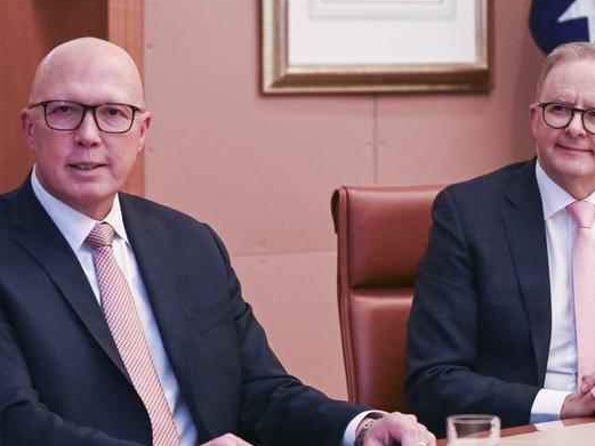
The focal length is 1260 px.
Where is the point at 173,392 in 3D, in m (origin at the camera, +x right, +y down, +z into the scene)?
(-0.25, 0.34, 2.48)

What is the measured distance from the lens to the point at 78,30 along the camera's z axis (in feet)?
14.7

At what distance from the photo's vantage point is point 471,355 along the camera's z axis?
112 inches

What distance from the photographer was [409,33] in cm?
454

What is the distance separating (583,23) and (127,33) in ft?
5.36

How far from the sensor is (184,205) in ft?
14.0

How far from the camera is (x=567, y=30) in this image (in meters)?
4.54

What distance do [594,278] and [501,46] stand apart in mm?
2025

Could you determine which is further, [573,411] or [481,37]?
[481,37]

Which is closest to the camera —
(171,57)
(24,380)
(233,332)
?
(24,380)

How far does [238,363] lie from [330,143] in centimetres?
198

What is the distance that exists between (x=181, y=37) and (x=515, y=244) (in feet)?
5.67

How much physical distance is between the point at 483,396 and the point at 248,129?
74.3 inches

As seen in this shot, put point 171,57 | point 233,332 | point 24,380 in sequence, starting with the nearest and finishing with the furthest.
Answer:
point 24,380
point 233,332
point 171,57

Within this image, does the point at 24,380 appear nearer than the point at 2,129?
Yes

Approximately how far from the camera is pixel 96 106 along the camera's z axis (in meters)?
2.50

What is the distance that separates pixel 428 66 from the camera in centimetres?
458

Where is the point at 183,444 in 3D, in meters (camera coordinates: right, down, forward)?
(-0.22, 0.43, 2.47)

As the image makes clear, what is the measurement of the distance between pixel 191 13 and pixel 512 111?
133cm

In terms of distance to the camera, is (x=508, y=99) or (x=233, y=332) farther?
(x=508, y=99)

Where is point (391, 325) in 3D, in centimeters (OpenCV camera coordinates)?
(23, 25, 305)

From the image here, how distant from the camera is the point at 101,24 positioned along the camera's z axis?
4235 mm

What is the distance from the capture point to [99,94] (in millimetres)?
2493
